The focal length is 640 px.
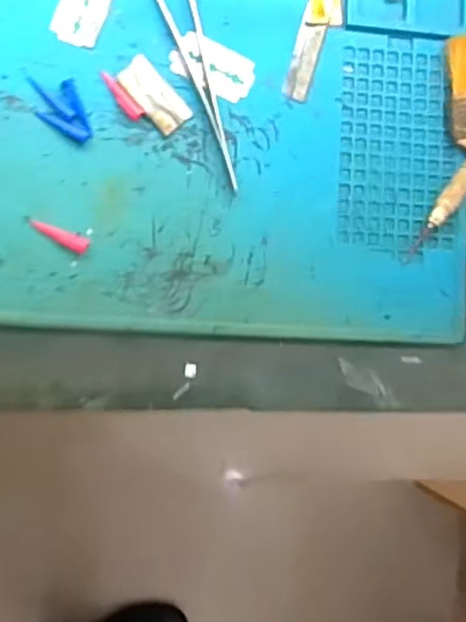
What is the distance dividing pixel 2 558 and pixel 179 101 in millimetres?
951

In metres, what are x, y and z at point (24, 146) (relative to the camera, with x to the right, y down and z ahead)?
(-0.100, -0.078, 0.288)

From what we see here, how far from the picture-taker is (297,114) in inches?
12.72

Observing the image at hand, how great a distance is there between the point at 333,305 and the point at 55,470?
34.11 inches

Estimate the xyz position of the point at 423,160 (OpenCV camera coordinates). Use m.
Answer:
(0.097, -0.081, 0.344)

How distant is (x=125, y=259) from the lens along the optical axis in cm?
30.5

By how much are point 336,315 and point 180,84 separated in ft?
0.458

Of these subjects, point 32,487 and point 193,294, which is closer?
point 193,294

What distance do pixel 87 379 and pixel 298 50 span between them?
19.5 cm

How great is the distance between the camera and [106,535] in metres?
1.102

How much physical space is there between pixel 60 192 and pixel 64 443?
86.1 centimetres

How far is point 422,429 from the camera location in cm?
130.6

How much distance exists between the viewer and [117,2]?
29.4 centimetres

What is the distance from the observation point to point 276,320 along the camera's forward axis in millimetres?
327

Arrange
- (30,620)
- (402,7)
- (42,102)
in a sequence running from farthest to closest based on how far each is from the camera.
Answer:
(30,620)
(402,7)
(42,102)

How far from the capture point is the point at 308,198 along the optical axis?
33.0 cm

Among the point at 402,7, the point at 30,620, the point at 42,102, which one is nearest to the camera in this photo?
the point at 42,102

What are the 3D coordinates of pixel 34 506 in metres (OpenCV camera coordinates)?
(-0.331, 0.315, 1.069)

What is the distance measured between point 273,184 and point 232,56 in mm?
68

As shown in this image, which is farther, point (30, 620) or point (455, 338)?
point (30, 620)

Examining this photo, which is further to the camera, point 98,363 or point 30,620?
point 30,620

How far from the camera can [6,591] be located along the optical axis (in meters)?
1.040

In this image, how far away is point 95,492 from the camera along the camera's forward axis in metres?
1.102
